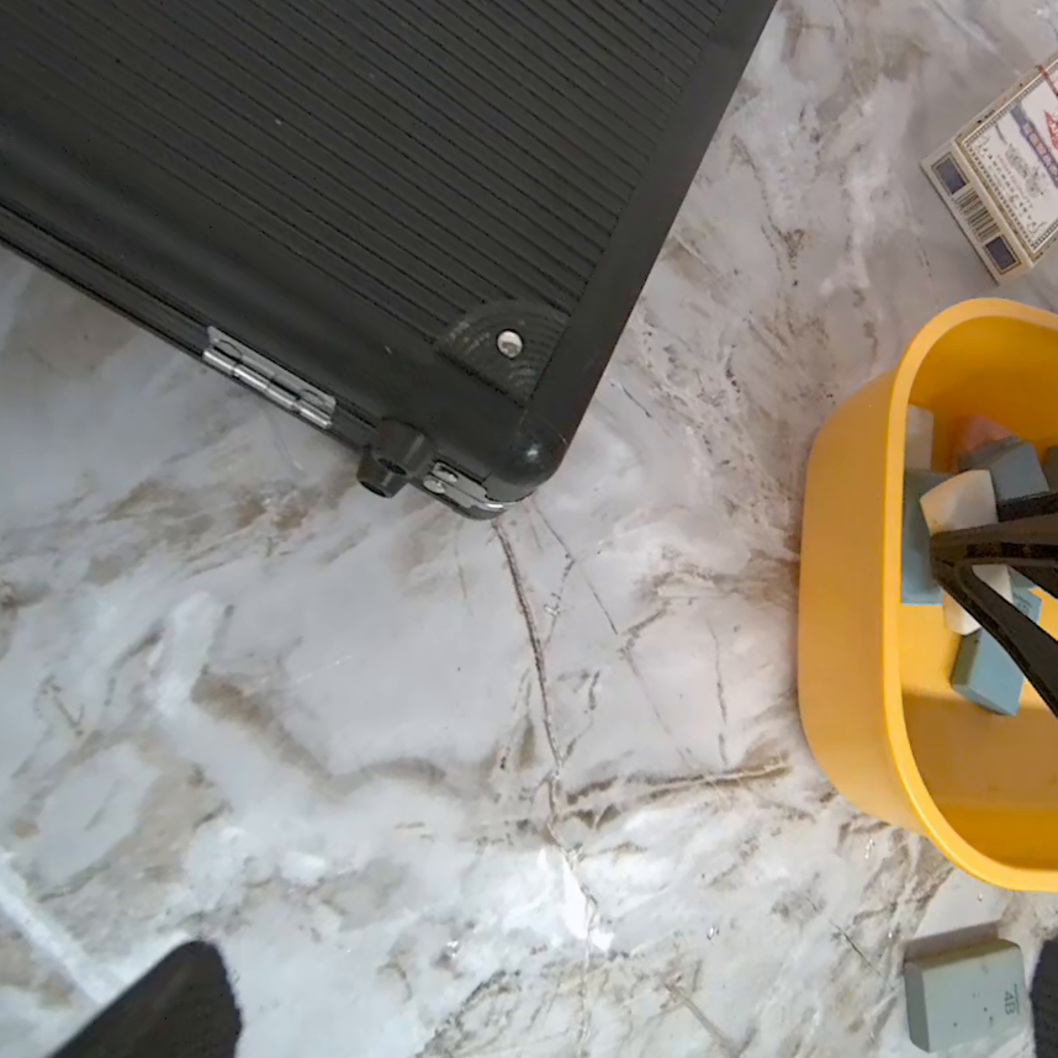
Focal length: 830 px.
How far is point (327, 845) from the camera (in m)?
0.222
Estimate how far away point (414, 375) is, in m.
0.189
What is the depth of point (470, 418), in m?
0.193
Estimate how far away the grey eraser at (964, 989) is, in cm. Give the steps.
True size: about 3.0 cm
Edges: (954, 948), (977, 1039)
Apparent size = sqrt((977 - 954)^2 + (1039 - 948)^2) = 94 px
Depth = focal length * true size / apparent size = 830 * 3.0 / 94 = 26.5 cm
